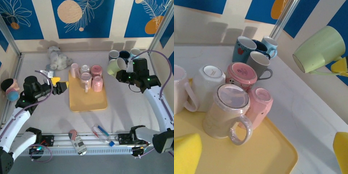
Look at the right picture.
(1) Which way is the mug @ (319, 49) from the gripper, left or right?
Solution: Right.
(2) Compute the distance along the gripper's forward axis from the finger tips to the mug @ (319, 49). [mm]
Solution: 258 mm.
